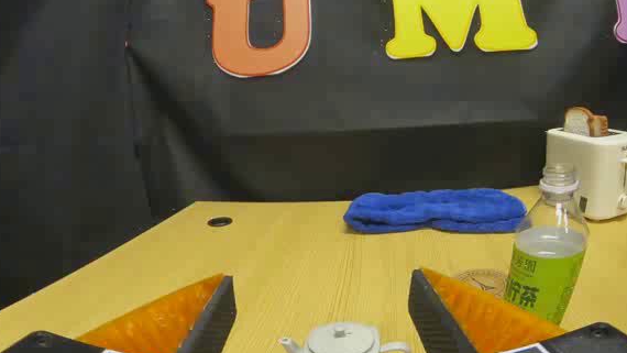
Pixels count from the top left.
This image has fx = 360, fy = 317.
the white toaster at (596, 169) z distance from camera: 42.8 cm
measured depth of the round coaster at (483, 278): 39.6 cm
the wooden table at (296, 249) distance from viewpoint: 55.8 cm
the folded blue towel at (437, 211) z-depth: 57.2 cm
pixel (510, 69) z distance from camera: 60.8 cm
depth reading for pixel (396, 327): 33.6 cm
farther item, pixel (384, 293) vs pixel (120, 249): pixel (120, 249)
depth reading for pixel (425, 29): 65.1 cm
